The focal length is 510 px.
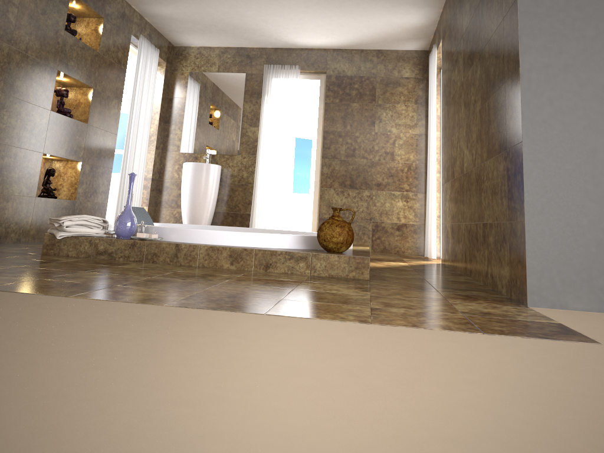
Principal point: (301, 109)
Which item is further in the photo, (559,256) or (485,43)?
(485,43)

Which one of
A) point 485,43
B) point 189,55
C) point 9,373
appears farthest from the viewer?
point 189,55

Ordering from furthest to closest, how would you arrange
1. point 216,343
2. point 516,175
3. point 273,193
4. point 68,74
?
point 273,193
point 68,74
point 516,175
point 216,343

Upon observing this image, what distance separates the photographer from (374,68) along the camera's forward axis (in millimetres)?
6449

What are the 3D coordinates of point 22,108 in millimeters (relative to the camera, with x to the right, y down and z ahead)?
(-2145, -3, 3907)

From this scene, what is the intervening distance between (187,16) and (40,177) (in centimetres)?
231

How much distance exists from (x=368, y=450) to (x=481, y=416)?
263mm

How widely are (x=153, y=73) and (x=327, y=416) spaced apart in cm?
571

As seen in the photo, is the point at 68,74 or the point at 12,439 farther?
the point at 68,74

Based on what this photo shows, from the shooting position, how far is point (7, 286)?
1840mm

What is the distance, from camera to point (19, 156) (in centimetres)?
389

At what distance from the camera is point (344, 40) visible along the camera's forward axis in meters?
6.25

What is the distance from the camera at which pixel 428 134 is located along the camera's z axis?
5684mm

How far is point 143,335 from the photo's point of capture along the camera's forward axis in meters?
1.24

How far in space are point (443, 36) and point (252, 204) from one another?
9.79 ft

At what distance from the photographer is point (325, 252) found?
10.2ft

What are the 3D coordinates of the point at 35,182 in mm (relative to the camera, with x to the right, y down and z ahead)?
(-2141, 588, 4088)

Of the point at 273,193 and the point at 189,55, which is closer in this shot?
the point at 273,193

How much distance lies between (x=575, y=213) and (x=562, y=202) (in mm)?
72

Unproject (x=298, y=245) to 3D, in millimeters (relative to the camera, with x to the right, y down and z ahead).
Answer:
(-25, 873, 3264)

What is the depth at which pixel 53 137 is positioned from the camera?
430 cm

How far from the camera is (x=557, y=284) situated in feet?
7.16

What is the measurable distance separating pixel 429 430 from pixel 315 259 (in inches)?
86.6
